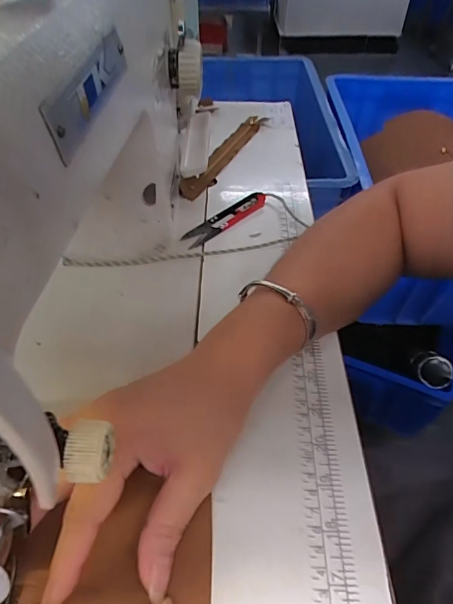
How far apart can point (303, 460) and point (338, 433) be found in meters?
0.031

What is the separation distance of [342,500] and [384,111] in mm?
774

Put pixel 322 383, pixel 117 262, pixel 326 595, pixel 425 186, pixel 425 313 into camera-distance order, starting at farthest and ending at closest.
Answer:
pixel 425 313 > pixel 117 262 > pixel 425 186 > pixel 322 383 > pixel 326 595

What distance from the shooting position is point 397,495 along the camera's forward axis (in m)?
0.398

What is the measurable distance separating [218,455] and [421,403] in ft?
2.194

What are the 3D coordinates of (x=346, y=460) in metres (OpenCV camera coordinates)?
(0.076, 0.100, 0.268)

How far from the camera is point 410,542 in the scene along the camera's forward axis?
363mm

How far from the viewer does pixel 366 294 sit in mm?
315

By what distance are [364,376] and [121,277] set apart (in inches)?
21.81

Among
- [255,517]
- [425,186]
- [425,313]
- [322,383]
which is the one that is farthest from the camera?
[425,313]

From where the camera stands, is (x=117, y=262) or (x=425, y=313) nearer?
(x=117, y=262)

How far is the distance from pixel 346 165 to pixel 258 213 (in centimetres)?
25.4

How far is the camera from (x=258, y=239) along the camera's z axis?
0.407m

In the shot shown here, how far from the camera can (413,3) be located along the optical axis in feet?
7.105

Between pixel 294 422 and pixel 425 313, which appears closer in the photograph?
pixel 294 422

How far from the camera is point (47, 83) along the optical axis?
6.15 inches

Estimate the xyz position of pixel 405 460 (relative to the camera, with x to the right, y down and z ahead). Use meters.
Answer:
(0.191, 0.169, 0.454)

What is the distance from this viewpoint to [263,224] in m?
0.423

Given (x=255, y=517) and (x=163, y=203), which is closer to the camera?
(x=255, y=517)

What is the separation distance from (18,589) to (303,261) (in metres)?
0.262

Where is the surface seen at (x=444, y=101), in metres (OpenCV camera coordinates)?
(0.422, -0.388, 0.820)

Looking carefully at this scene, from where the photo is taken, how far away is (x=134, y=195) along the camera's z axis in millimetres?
337

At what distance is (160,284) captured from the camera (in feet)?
1.229
